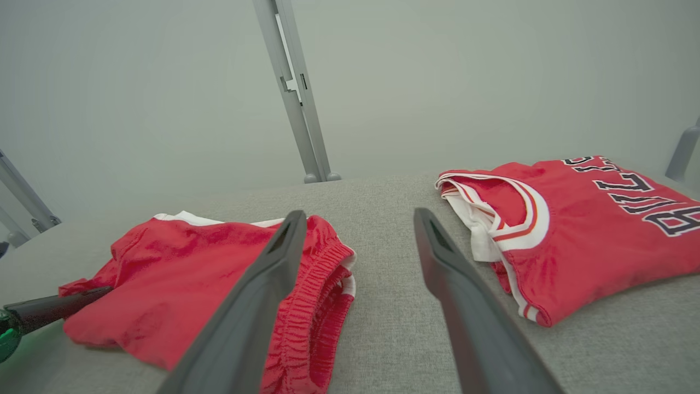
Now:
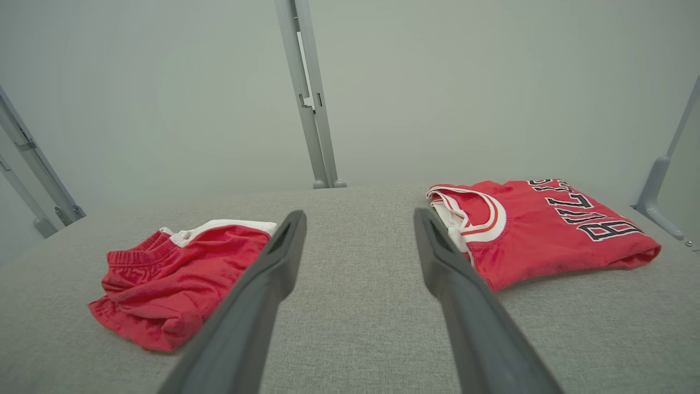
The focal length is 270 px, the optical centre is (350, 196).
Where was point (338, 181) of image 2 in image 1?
[331, 174]
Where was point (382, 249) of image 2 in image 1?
[383, 260]
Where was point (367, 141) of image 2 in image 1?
[361, 126]
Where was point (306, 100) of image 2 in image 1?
[289, 84]
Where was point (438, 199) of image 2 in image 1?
[452, 189]
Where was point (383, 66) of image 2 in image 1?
[374, 37]
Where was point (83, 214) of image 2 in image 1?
[58, 223]
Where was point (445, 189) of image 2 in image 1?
[459, 175]
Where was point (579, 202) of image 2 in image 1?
[635, 184]
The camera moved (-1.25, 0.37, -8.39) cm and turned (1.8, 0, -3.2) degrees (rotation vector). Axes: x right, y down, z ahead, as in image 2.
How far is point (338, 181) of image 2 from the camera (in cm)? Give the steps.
In image 1: (331, 174)
Lens distortion: small
With the camera's turn undone = (331, 174) rotated by (-1.8, 0, 3.2) degrees = (332, 181)
Parallax in x = 332 − 338 = -6 px, too small to triangulate
Estimated depth ≈ 85.0 cm
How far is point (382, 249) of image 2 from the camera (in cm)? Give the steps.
In image 1: (383, 260)
Lens distortion: small
With the camera's turn undone = (383, 260) rotated by (-1.8, 0, 3.2) degrees = (379, 271)
Parallax in y = 271 − 249 = 22 px
Pixels from centre = 271 − 196 = 75 px
Depth = (focal length × move down − pixels from centre × move ahead) / parallax = (270 × 0.37 − 75 × (-8.39)) / 22 = (99.9 − (-629.25)) / 22 = 729.15 / 22 = 33.1 cm
